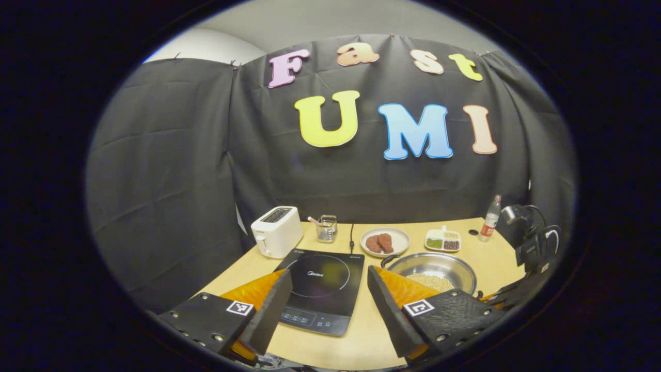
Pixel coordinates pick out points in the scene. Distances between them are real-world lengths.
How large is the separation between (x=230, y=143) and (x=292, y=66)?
76.0cm

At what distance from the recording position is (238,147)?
1.014m

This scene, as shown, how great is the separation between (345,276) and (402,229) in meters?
0.487

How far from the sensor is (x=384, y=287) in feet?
0.346

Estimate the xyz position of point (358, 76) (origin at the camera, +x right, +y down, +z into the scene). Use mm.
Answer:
(163, -725, 716)

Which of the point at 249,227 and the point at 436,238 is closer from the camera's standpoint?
the point at 436,238

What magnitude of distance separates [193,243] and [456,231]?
154.4 centimetres

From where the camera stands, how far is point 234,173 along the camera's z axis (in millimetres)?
1047

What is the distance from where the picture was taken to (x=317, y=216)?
3.349ft

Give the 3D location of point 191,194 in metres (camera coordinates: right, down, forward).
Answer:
(-0.846, 0.037, 0.750)

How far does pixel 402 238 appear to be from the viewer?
699 millimetres

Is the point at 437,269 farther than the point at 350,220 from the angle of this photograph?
No

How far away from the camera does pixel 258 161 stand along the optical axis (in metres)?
1.008

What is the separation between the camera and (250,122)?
945mm

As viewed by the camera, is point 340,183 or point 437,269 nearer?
point 437,269

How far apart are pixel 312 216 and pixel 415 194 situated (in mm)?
641

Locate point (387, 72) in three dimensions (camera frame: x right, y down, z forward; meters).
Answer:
(0.325, -0.750, 0.668)

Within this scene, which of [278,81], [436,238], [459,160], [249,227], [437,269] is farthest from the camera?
[249,227]

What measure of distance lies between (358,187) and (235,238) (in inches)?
36.30

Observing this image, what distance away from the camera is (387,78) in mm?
682

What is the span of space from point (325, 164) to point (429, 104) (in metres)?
0.724

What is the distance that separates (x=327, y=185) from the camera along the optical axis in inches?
37.28

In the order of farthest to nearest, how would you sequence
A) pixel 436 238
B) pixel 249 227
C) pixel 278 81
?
pixel 249 227 > pixel 278 81 > pixel 436 238
